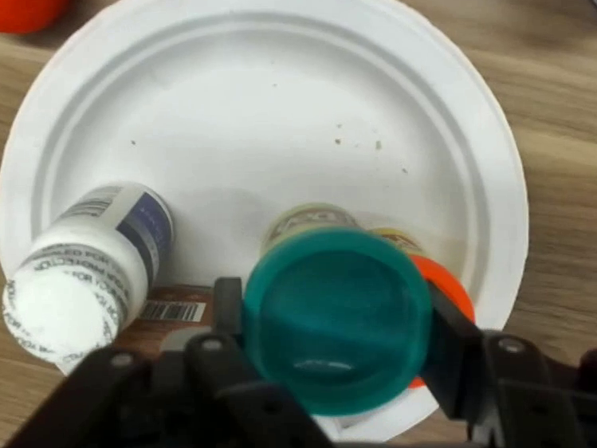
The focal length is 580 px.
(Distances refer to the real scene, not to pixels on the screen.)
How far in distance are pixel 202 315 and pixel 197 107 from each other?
0.087 meters

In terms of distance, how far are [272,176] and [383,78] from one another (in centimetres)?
6.0

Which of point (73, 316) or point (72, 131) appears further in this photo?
point (72, 131)

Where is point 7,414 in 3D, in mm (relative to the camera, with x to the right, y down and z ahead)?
(-158, 104, 300)

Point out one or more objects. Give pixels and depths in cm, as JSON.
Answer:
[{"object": "bottle", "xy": [97, 262], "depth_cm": 18.4}]

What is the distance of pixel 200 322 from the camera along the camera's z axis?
0.760 ft

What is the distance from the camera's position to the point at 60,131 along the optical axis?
0.757ft

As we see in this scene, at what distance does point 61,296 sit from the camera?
179 millimetres

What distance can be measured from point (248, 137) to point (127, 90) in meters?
0.054

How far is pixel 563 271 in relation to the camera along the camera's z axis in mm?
265

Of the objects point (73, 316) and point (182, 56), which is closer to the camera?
point (73, 316)

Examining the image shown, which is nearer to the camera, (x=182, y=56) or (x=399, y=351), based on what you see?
(x=399, y=351)

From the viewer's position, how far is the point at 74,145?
239mm

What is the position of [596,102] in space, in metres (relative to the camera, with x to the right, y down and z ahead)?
(0.112, -0.046, 0.242)

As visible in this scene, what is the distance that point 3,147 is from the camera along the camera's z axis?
25.1 cm

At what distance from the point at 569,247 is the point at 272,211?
4.90 inches

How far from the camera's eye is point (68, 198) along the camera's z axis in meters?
0.249

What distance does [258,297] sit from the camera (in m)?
0.150
